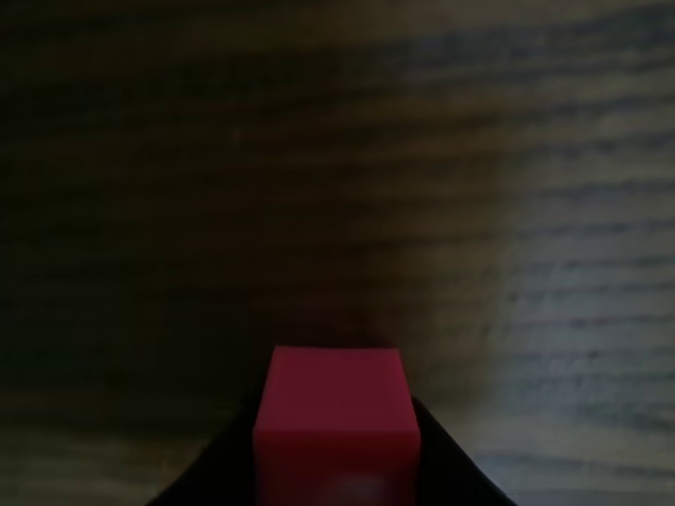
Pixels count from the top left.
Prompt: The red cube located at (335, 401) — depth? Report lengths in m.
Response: 0.079 m

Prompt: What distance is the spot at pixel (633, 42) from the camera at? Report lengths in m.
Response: 0.082 m

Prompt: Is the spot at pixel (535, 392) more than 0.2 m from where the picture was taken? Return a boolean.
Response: False

